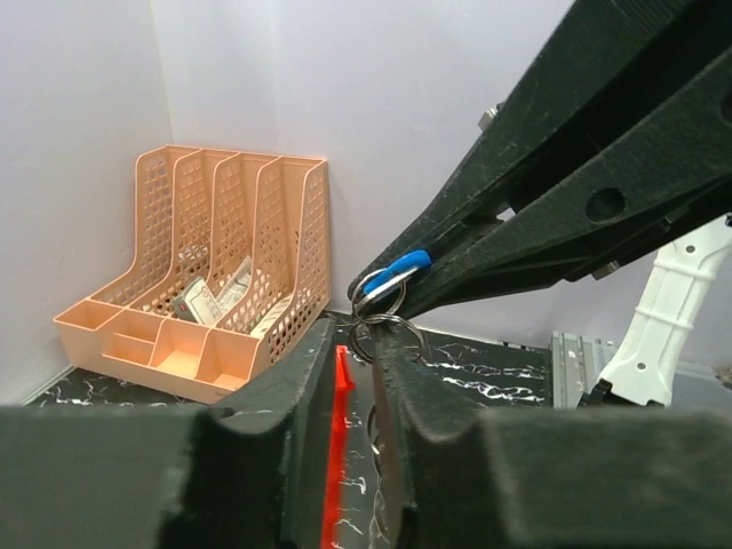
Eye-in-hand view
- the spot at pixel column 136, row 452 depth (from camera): 0.03 meters
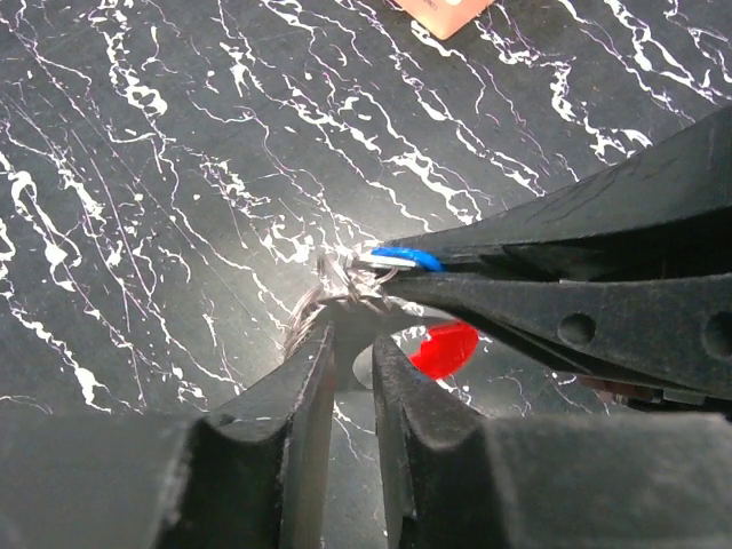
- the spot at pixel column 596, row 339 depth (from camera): 0.10 meters
